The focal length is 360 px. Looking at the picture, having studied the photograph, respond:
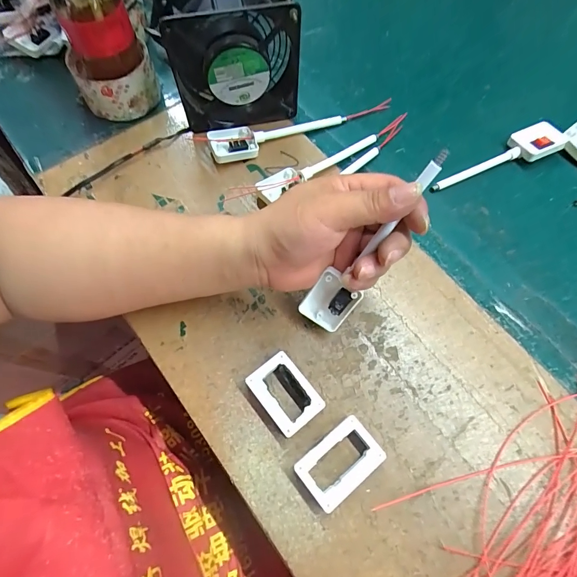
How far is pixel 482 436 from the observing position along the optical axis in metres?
0.292

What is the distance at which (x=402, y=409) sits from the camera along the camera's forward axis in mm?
300

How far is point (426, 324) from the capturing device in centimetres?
32.6

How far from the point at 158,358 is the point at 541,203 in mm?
409

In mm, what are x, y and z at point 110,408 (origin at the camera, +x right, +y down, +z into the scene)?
(-189, 127, 384)

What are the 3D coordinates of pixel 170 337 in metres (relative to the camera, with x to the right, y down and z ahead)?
(-0.104, 0.043, 0.317)

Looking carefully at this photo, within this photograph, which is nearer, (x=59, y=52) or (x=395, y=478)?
(x=395, y=478)

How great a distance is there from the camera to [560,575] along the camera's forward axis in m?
0.256

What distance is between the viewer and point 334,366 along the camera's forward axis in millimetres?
312

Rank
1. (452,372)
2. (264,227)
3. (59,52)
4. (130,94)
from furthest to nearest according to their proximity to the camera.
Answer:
1. (59,52)
2. (130,94)
3. (452,372)
4. (264,227)

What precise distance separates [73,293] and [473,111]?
0.467 metres

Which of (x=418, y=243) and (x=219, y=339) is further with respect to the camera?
(x=418, y=243)

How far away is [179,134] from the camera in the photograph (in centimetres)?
39.9

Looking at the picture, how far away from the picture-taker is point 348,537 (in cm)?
26.7

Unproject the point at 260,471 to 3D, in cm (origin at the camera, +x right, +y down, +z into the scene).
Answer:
(-2.2, 14.2, 28.1)

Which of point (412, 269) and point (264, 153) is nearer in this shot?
point (412, 269)

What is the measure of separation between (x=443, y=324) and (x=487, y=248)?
0.097m

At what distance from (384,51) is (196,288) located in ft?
1.313

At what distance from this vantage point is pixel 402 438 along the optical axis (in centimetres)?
29.2

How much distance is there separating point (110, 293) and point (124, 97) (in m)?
0.231

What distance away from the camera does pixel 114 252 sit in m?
0.265

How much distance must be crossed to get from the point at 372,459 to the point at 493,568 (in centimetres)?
11.1

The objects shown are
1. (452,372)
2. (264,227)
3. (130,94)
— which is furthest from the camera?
(130,94)
